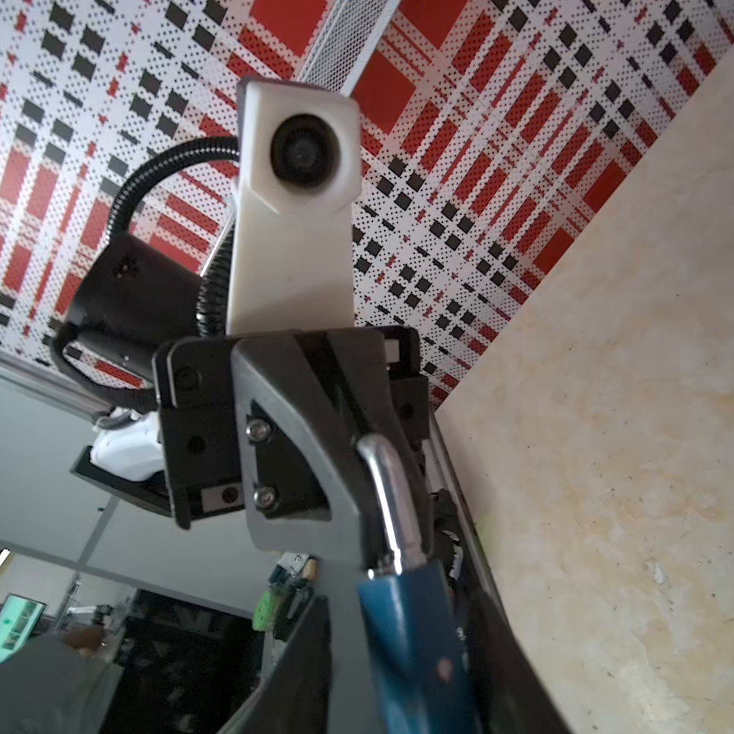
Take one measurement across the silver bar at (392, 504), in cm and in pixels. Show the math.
Actual span: about 2.7 cm
Edges: (374, 433), (409, 570)
Span in the image = sqrt((409 - 374)^2 + (570 - 433)^2) = 141 px
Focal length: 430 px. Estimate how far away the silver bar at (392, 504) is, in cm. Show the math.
Distance = focal length * actual span / span in the image = 430 * 2.7 / 141 = 8.2 cm
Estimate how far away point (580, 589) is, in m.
0.41
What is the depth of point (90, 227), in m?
0.61
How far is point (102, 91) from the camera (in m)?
0.54
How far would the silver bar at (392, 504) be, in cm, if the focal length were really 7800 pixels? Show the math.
Distance = focal length * actual span / span in the image = 7800 * 2.7 / 141 = 149.4 cm
